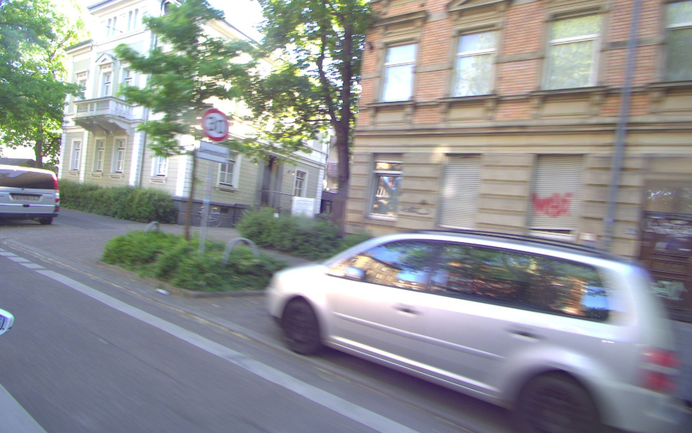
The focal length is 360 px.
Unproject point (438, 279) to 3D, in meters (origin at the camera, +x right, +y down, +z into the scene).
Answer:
(0.88, 0.49, 3.42)

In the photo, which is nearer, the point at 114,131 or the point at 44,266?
the point at 44,266

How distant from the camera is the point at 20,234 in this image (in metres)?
10.4

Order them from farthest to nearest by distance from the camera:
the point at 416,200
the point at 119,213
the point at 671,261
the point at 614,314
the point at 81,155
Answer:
the point at 81,155 → the point at 119,213 → the point at 416,200 → the point at 671,261 → the point at 614,314

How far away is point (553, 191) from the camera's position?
29.8 ft

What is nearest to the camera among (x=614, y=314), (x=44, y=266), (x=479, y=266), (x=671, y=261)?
(x=614, y=314)

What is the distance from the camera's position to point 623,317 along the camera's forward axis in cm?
270

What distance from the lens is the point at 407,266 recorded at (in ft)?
16.9

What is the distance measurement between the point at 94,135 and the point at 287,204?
11.8 meters

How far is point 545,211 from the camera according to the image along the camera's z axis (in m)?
9.17

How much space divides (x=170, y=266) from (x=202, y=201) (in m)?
12.1

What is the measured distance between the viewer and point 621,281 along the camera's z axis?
2801mm

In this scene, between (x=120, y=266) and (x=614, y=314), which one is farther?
(x=120, y=266)

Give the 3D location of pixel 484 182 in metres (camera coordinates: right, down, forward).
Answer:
(3.77, -1.17, 9.77)

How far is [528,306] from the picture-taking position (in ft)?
10.1

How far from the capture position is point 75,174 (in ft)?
74.3

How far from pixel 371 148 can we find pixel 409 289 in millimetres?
7231

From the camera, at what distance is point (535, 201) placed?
931cm

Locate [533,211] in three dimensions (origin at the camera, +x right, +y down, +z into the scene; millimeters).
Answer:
(4882, -374, 9319)

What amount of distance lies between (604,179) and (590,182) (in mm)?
277

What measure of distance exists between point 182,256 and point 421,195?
6.78 meters

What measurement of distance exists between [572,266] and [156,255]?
24.0ft

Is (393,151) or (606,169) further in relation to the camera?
(393,151)
